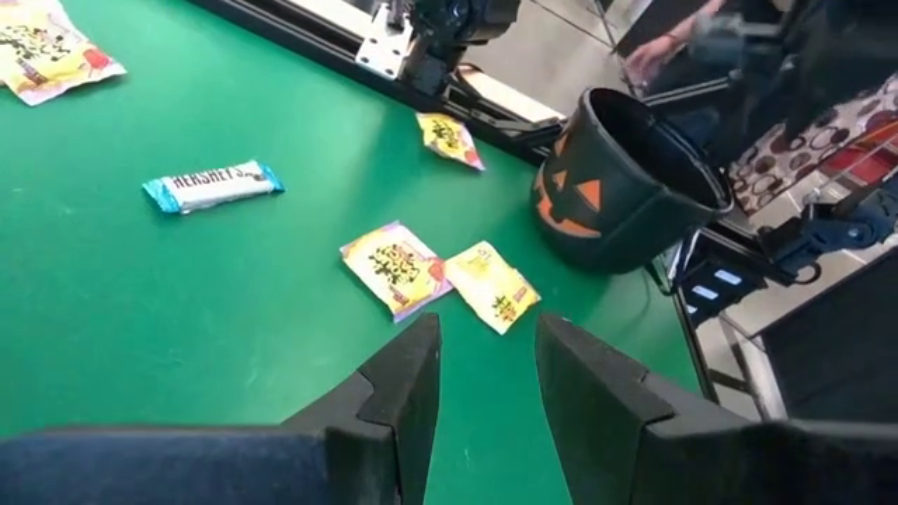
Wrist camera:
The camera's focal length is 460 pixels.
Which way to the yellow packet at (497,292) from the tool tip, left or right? right
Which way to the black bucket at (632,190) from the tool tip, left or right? right
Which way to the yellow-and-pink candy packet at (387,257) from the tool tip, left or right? left
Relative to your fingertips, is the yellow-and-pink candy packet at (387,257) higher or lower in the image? higher
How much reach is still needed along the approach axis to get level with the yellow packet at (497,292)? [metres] 0.271
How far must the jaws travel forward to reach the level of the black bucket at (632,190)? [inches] 11.3
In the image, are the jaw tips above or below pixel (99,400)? above
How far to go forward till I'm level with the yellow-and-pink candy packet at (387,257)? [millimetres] 252
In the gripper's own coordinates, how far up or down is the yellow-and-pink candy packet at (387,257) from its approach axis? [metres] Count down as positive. 0.072
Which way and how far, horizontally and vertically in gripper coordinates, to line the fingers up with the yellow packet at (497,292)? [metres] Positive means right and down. (0.029, 0.112)
